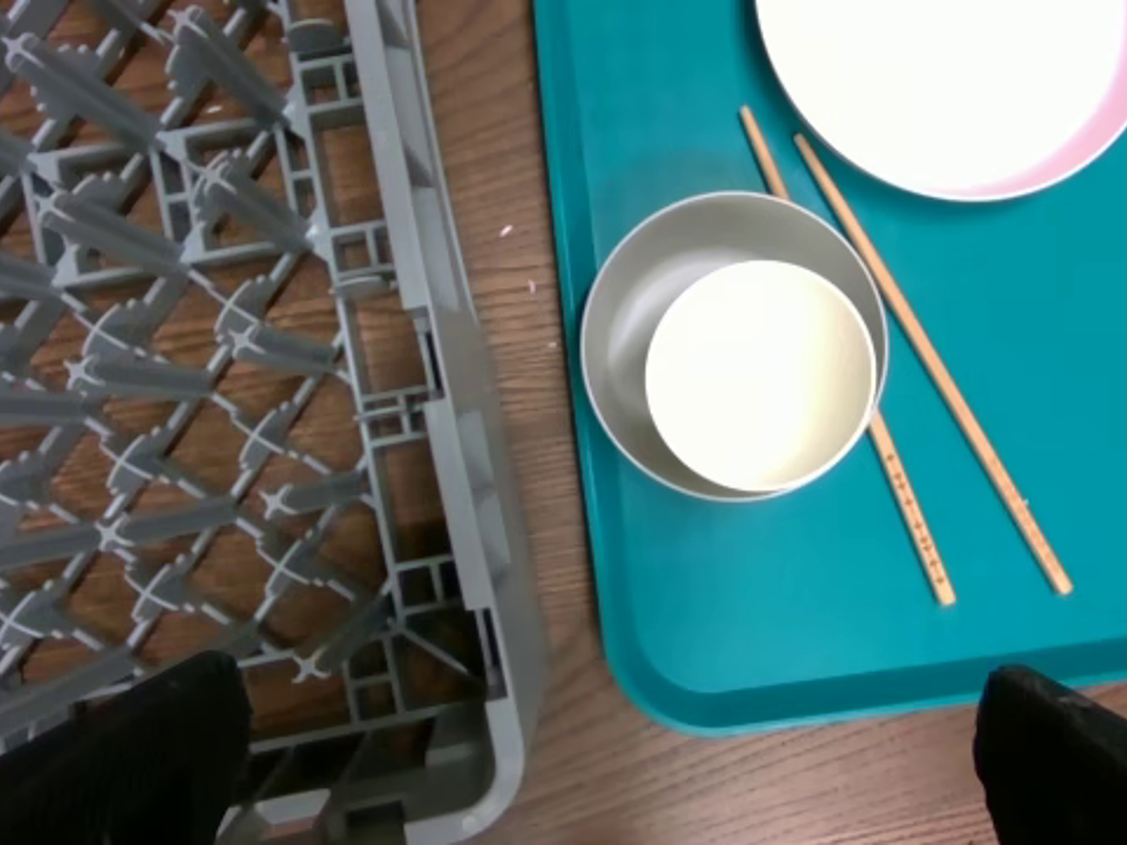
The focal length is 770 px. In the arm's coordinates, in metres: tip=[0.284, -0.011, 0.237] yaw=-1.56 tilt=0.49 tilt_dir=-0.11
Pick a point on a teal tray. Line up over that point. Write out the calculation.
Teal tray: at (778, 625)
Where the gripper would land: (576, 516)
Gap right in the image ≈ 0.090 m
Gap up in the image ≈ -0.049 m
Image right, in the arm's axes = (cos(yaw), sin(yaw)) = (cos(-1.56), sin(-1.56)) = (0.011, -1.000)
Image up, in the arm's axes = (-sin(yaw), cos(yaw)) = (1.000, 0.011)
Move = gap right * image right + gap up * image up = 0.090 * (0.011, -1.000) + (-0.049) * (1.000, 0.011) = (-0.048, -0.091) m
Goal = tip + move = (0.284, -0.011) + (-0.048, -0.091) = (0.236, -0.102) m
Distance to move = sqrt((-0.048)^2 + (-0.091)^2) = 0.103 m
Lined up before the move (within 0.02 m)? 0.103 >= 0.02, so no
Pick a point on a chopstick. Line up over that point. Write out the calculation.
Chopstick: at (891, 461)
Where the gripper would land: (576, 516)
Gap right in the image ≈ 0.140 m
Gap up in the image ≈ 0.025 m
Image right, in the arm's axes = (cos(yaw), sin(yaw)) = (cos(-1.56), sin(-1.56)) = (0.011, -1.000)
Image up, in the arm's axes = (-sin(yaw), cos(yaw)) = (1.000, 0.011)
Move = gap right * image right + gap up * image up = 0.140 * (0.011, -1.000) + 0.025 * (1.000, 0.011) = (0.027, -0.140) m
Goal = tip + move = (0.284, -0.011) + (0.027, -0.140) = (0.311, -0.151) m
Distance to move = sqrt(0.027^2 + (-0.140)^2) = 0.143 m
Lined up before the move (within 0.02 m)? 0.143 >= 0.02, so no
